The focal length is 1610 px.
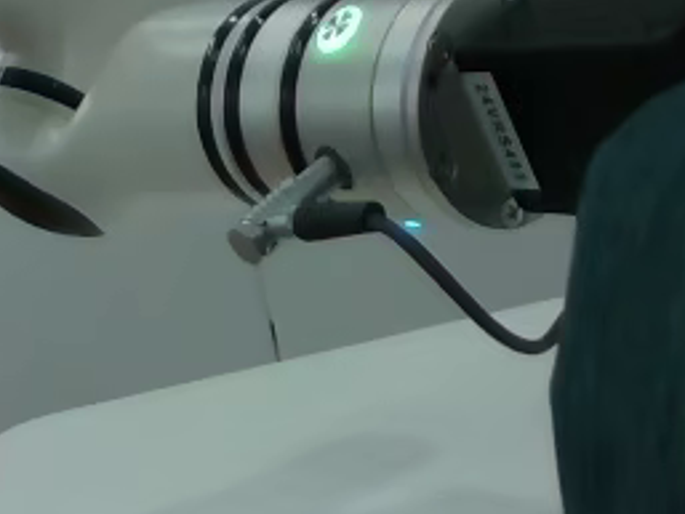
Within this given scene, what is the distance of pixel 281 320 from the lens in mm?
1494

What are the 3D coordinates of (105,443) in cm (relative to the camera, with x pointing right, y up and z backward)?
(-9.9, -7.8, -66.4)

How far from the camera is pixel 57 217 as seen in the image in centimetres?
49.9

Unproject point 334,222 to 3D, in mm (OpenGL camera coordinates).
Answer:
(-2, 8, -382)

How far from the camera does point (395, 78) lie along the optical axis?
0.39 m

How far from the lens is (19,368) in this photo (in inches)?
58.92

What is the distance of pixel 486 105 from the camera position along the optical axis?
0.39 m

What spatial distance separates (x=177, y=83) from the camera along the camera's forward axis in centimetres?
44.6

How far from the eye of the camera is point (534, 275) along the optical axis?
146.5cm

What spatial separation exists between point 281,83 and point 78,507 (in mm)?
247

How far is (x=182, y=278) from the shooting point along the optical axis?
1.48 m

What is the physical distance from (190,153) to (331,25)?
0.06 meters

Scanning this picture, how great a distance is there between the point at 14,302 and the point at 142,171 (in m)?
1.05

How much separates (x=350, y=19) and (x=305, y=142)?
0.106 ft

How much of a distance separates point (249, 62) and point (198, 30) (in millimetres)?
30

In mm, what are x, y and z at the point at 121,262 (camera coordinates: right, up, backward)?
(-203, -4, -1473)

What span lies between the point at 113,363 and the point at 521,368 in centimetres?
88.6

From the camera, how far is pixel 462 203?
0.40 meters
